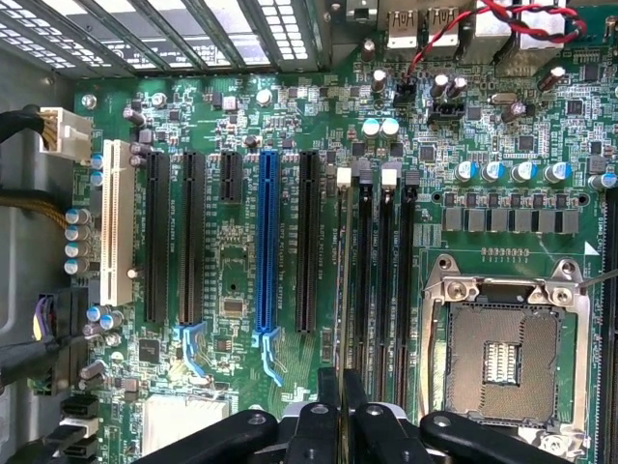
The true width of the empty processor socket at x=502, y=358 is 5.0 cm.
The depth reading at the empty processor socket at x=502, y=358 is 18.3 cm.
